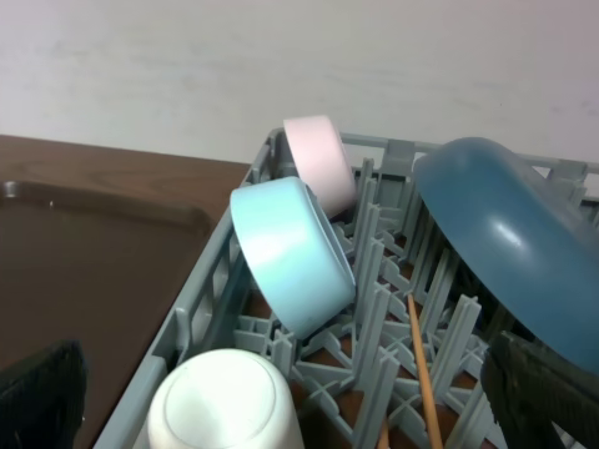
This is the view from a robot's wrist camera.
Estimate the camera's range to the point at (477, 120). Use a full sentence.
Answer: The z-distance from the camera to the point at (477, 120) is 56.7 centimeters.
The point at (336, 363) or the point at (477, 101): which one is farther away from the camera? Use a full sentence.
Answer: Given the point at (336, 363) and the point at (477, 101), the farther one from the lens is the point at (477, 101).
Is the point at (8, 318) nearer to the point the photo was taken from than the point at (48, 146)?
Answer: Yes
